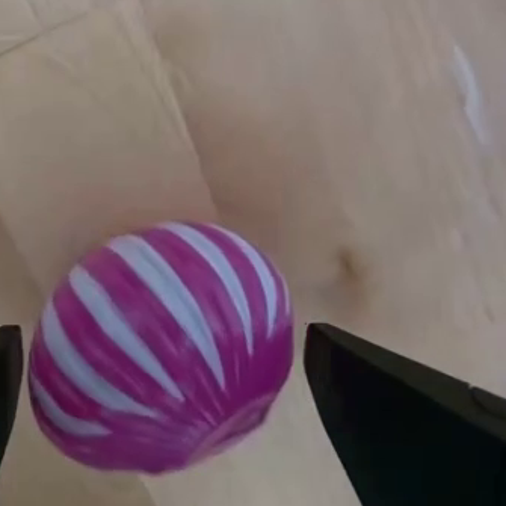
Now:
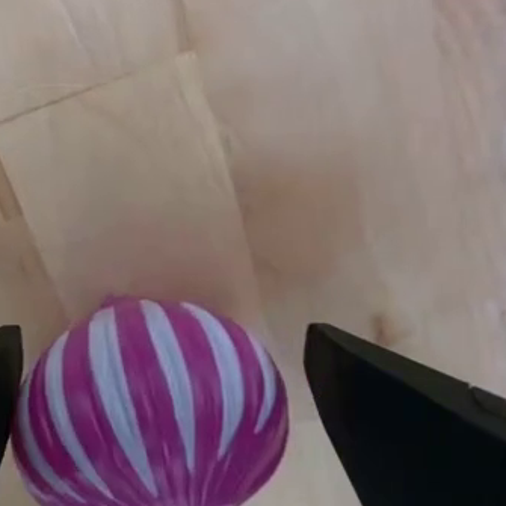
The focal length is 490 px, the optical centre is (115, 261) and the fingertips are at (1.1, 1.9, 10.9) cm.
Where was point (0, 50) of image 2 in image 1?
out of view
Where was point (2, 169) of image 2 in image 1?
out of view
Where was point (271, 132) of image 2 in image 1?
[220, 69]
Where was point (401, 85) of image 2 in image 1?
[346, 12]
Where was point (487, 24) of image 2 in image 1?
out of view
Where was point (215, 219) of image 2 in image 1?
[171, 162]
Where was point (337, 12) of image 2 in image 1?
out of view
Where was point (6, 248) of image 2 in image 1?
out of view
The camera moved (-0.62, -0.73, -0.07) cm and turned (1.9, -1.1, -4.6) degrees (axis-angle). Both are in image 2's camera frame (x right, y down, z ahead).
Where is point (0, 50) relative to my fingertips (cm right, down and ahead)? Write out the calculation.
In image 1: out of view, so can't triangulate
Estimated depth ≈ 10.1 cm
Right of the camera = (x - centre x) × depth / focal length = (0 - 115) × 10.1 / 490 = -2.4 cm
Down from the camera = (y - centre y) × depth / focal length = (50 - 261) × 10.1 / 490 = -4.3 cm
Offset = (right, down, depth) - fingertips = (-2.4, -4.3, 10.1) - (1.1, 1.9, 10.9) = (-3.5, -6.2, -0.8) cm
Between the fingers? no
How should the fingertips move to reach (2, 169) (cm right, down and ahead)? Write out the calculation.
In image 1: out of view, so can't triangulate
Estimated depth ≈ 11.0 cm
Right of the camera = (x - centre x) × depth / focal length = (2 - 115) × 11.0 / 490 = -2.5 cm
Down from the camera = (y - centre y) × depth / focal length = (169 - 261) × 11.0 / 490 = -2.1 cm
Offset = (right, down, depth) - fingertips = (-2.5, -2.1, 11.0) - (1.1, 1.9, 10.9) = (-3.6, -4.0, 0.1) cm
Between the fingers? no
